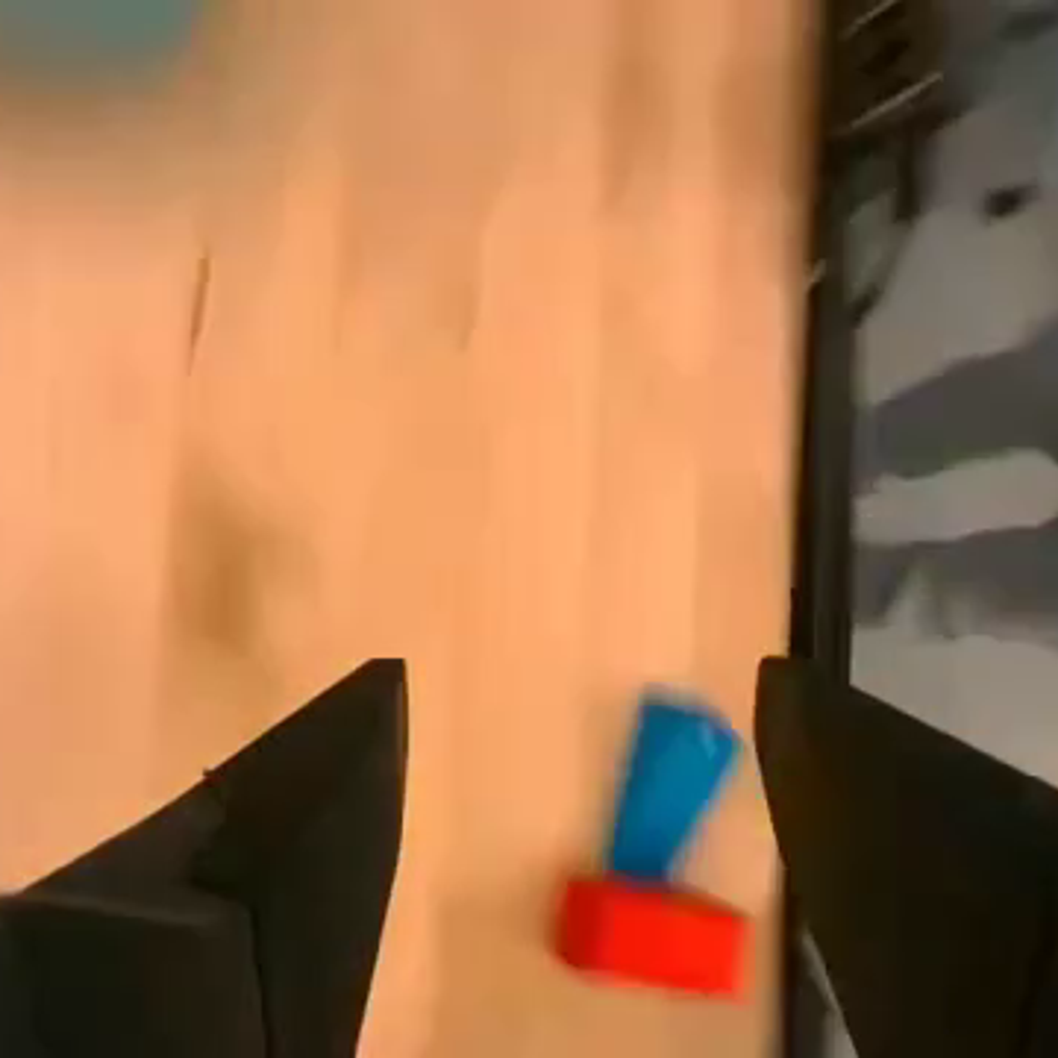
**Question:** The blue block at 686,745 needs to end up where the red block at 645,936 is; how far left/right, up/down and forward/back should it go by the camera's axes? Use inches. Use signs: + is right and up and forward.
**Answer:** [-0.8, -2.5, -0.9]

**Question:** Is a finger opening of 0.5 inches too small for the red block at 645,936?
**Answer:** Yes.

